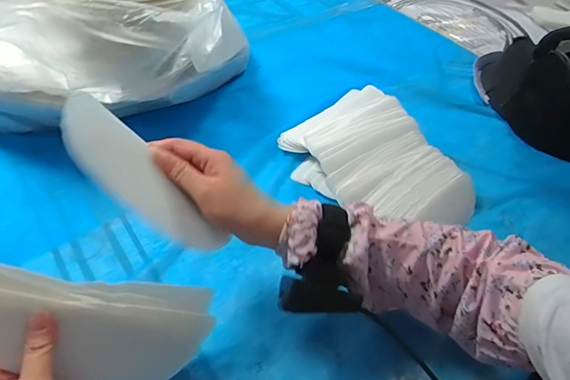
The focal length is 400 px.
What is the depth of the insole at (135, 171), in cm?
33.4
